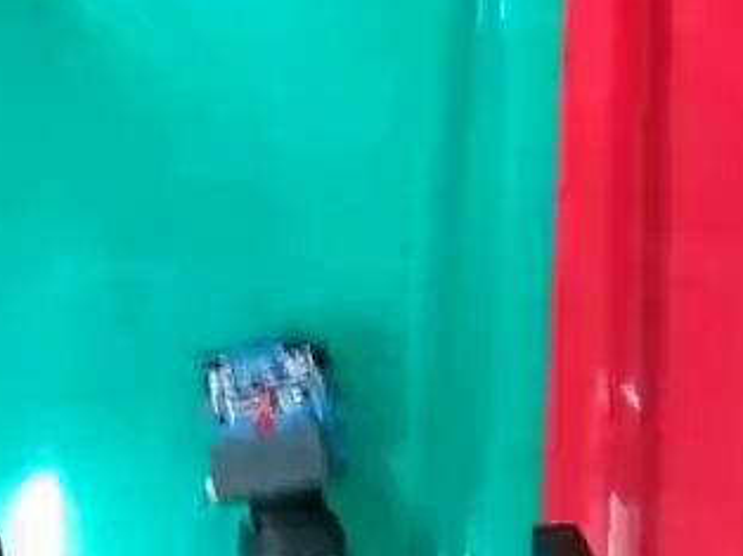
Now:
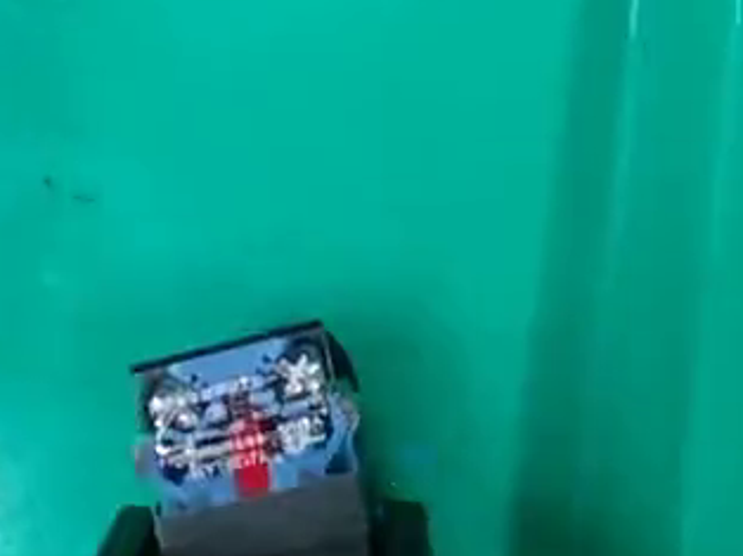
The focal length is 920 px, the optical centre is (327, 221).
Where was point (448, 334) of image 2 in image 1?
[364, 361]
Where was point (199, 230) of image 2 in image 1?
[210, 309]
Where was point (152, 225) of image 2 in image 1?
[181, 308]
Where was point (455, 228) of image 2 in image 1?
[365, 294]
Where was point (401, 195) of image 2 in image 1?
[330, 276]
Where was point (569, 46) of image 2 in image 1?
[429, 171]
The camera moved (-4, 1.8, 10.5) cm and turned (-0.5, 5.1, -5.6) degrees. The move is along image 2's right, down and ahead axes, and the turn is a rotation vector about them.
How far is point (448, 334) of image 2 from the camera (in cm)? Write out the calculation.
Same point in image 1: (364, 361)
Lens distortion: small
Corrected for the turn = (364, 361) rotated by (0.5, -5.1, 5.6) degrees = (269, 352)
Disparity in x = 269 - 448 = -179 px
Pixels from centre = 269 - 327 = -58 px
Depth = (focal length * move right - pixels from centre * move ahead) / disparity = (920 * (-4) - (-58) * 10.5) / (-179) = (-3680 - (-609)) / (-179) = -3071 / (-179) = 17.2 cm
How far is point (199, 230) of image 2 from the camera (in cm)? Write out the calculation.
Same point in image 1: (210, 309)
Lens distortion: small
Corrected for the turn = (210, 309) rotated by (0.5, -5.1, 5.6) degrees = (118, 286)
Disparity in x = 118 - 199 = -81 px
Pixels from centre = 118 - 327 = -209 px
Depth = (focal length * move right - pixels from centre * move ahead) / disparity = (920 * (-4) - (-209) * 10.5) / (-81) = (-3680 - (-2194.5)) / (-81) = -1485.5 / (-81) = 18.3 cm
